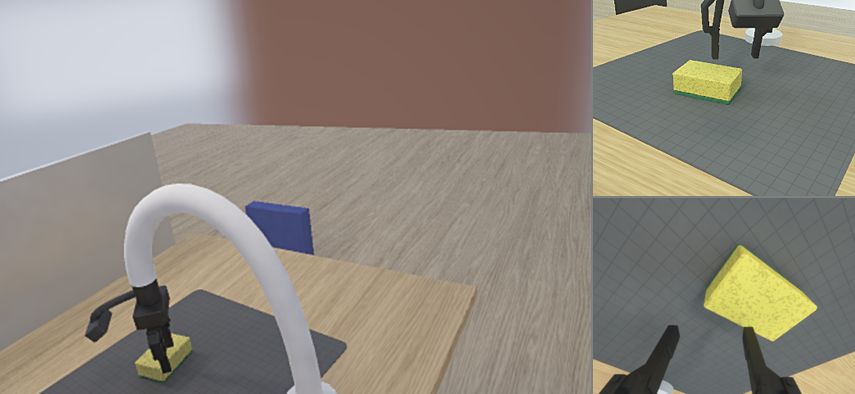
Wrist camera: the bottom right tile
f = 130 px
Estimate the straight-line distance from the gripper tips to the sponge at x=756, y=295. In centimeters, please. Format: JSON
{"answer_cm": 5.3}
